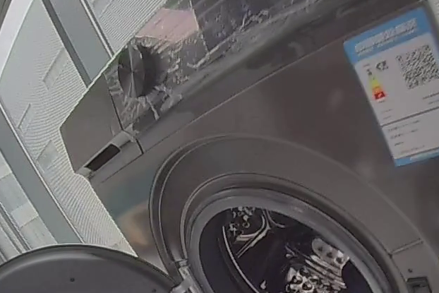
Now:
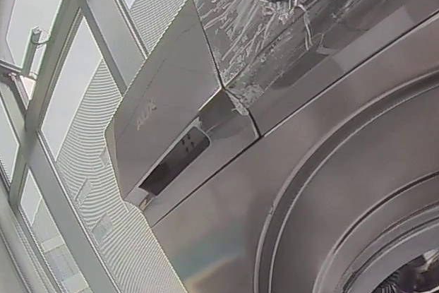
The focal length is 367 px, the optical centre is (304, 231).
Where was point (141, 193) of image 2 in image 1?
[86, 170]
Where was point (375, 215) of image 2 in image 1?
[199, 193]
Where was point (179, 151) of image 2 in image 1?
[105, 152]
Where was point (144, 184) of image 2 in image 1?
[87, 166]
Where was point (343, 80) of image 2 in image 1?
[174, 134]
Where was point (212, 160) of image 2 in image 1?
[121, 160]
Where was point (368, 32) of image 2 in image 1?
[178, 117]
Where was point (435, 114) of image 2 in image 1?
[212, 153]
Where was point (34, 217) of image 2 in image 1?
out of view
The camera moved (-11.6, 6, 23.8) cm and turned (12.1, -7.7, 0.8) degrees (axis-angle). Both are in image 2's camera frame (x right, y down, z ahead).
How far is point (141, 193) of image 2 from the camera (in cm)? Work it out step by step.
Same point in image 1: (86, 170)
Lens distortion: too large to triangulate
Estimated depth ~ 34.6 cm
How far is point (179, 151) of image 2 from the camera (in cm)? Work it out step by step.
Same point in image 1: (105, 152)
Lens distortion: too large to triangulate
Estimated depth ~ 28.3 cm
